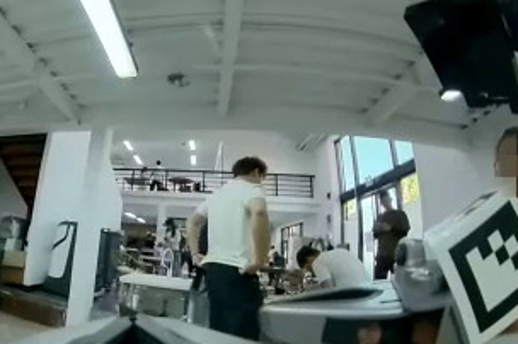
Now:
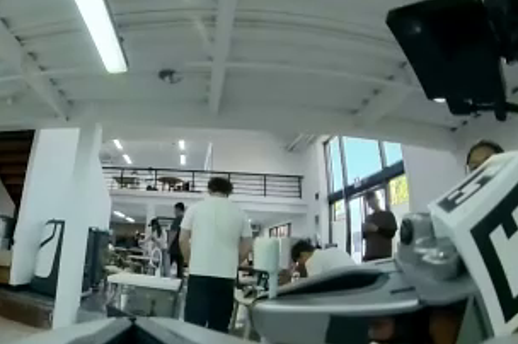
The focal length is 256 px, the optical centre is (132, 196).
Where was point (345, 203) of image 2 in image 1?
[357, 202]
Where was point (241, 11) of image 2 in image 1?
[248, 14]
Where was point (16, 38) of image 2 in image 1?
[27, 44]
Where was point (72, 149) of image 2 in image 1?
[84, 151]
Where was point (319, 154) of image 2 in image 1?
[330, 153]
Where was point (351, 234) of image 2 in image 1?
[363, 233]
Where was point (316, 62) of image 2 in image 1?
[323, 62]
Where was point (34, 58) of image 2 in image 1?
[45, 64]
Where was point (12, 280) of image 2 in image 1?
[26, 280]
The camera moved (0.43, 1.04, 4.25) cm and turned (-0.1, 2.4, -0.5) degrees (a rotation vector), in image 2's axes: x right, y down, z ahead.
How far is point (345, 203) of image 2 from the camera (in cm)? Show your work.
Match in image 1: (357, 202)
Lens distortion: too large to triangulate
Depth: about 495.9 cm
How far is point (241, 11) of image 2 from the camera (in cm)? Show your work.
Match in image 1: (248, 14)
Lens distortion: too large to triangulate
Depth: about 142.0 cm
